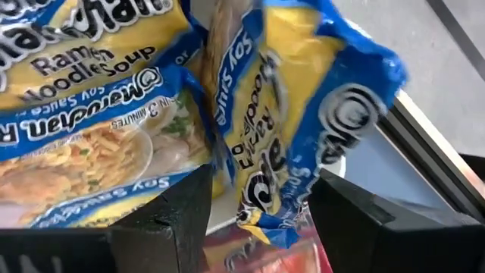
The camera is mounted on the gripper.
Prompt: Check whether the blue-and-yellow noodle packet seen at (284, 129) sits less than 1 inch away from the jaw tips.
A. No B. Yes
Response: A

